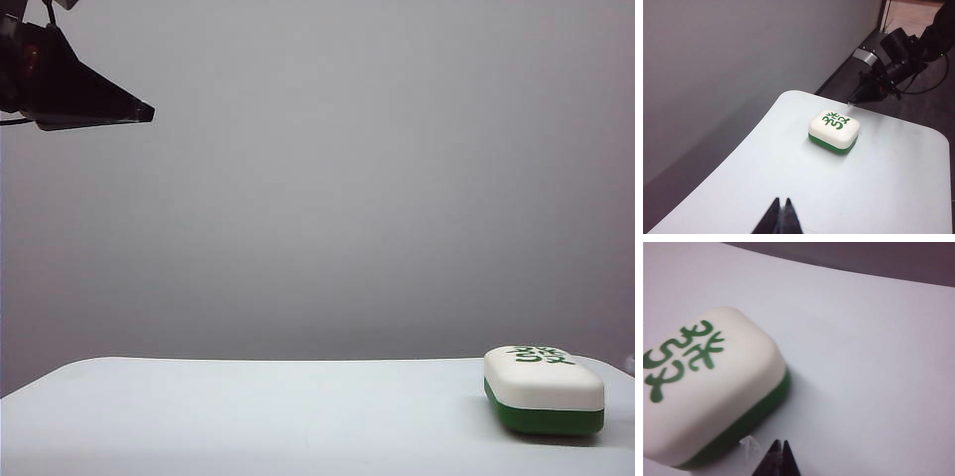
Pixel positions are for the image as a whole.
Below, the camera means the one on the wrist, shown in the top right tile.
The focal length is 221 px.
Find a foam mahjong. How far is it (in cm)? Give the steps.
Location: (834, 130)
Edges: (826, 148), (840, 113)
Apparent span = √((840 − 826)² + (148 − 113)²) = 38 px
Real span ≈ 8.6 cm
Depth = focal length × real span ÷ apparent span = 221 × 8.6 ÷ 38 = 50.0 cm
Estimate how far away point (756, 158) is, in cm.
48.3
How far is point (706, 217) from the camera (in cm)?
37.9
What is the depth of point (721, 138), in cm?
99.6
